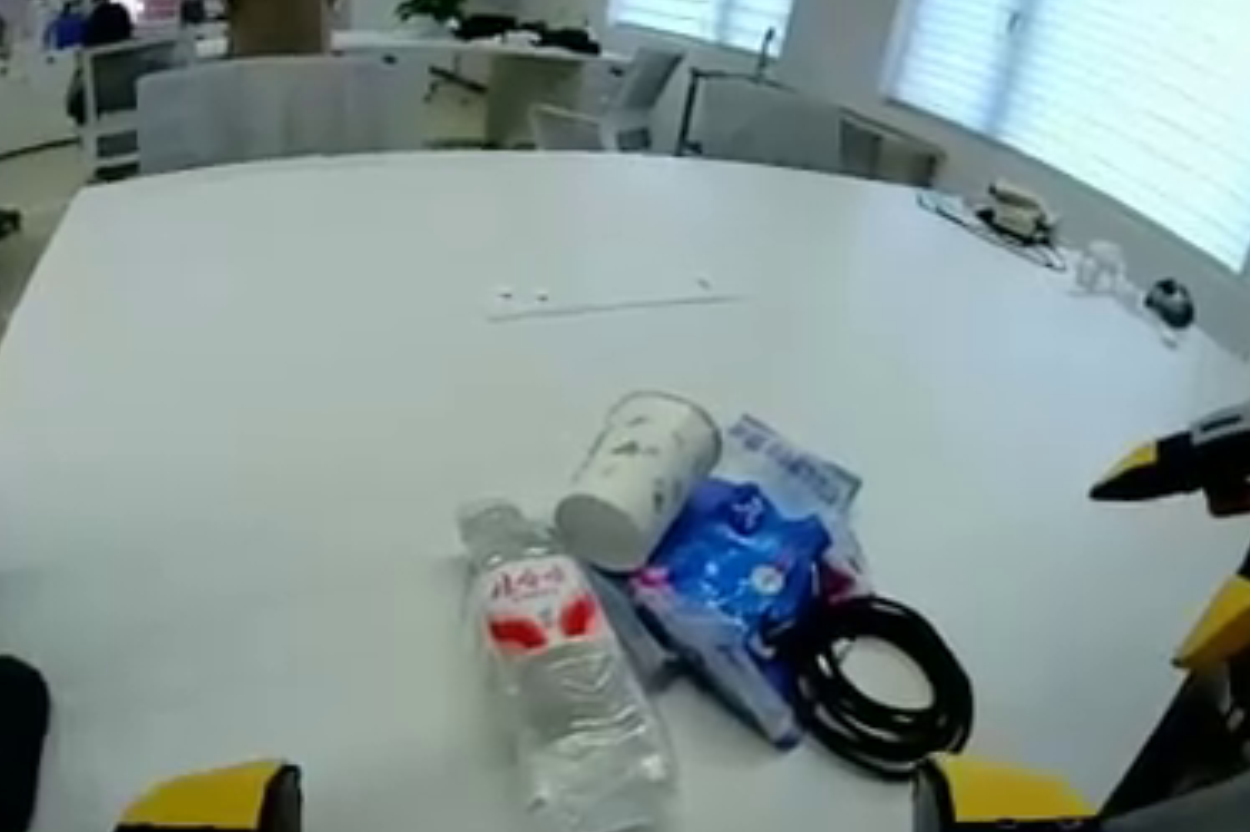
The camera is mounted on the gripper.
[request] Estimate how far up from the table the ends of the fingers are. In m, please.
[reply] Roughly 0.154m
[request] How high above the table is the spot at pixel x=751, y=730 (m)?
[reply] Roughly 0.000m
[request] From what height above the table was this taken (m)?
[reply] Roughly 0.268m
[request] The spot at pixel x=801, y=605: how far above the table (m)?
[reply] Roughly 0.021m
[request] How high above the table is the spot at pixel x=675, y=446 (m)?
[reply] Roughly 0.071m
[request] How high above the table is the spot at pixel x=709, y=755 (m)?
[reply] Roughly 0.000m
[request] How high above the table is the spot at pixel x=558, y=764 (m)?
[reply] Roughly 0.016m
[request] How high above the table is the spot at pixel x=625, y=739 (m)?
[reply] Roughly 0.024m
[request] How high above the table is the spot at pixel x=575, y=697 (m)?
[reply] Roughly 0.040m
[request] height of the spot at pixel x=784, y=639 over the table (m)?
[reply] Roughly 0.017m
